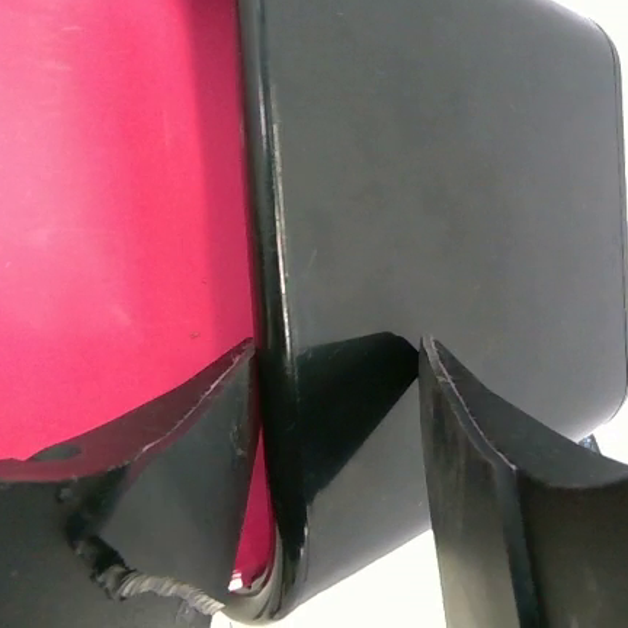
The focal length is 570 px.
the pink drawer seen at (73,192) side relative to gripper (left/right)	Left.
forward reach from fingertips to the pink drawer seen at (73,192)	3.8 cm.
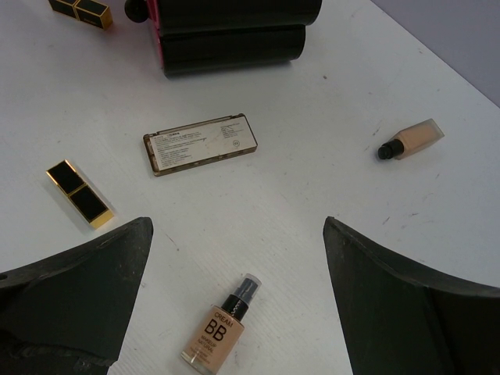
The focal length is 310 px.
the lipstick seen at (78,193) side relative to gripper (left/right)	Left.
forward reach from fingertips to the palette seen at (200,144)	19.2 cm.
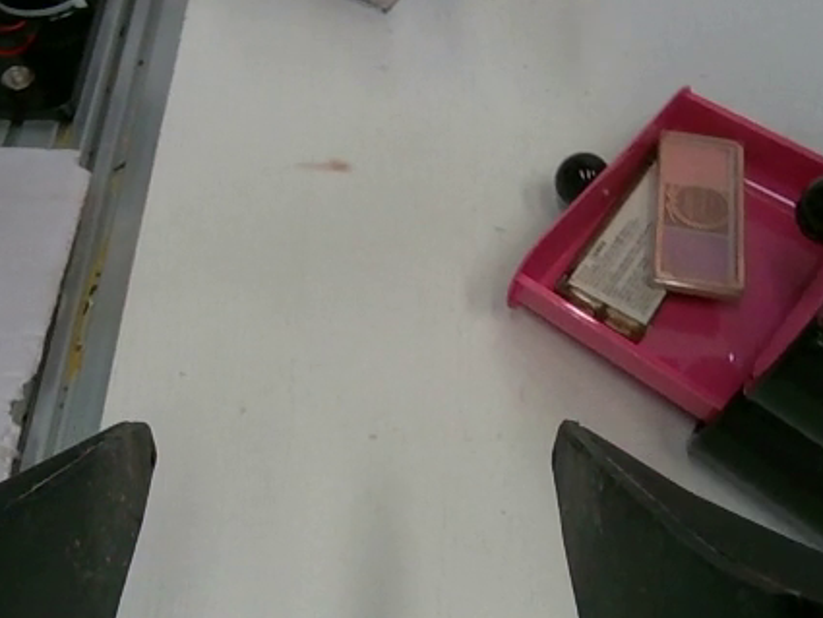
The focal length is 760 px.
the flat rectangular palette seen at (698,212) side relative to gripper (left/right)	Right.
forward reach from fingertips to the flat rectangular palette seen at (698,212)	23.5 cm.
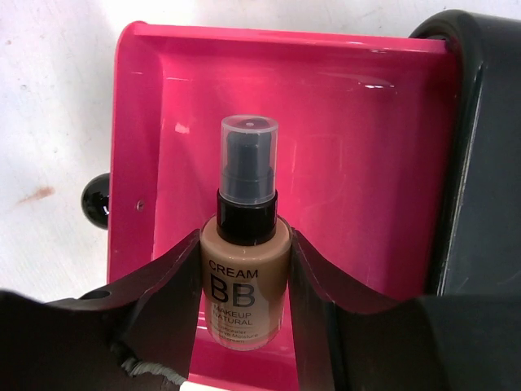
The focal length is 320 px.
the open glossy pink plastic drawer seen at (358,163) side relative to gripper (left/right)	Right.
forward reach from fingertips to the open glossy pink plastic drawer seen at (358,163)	3.7 cm.
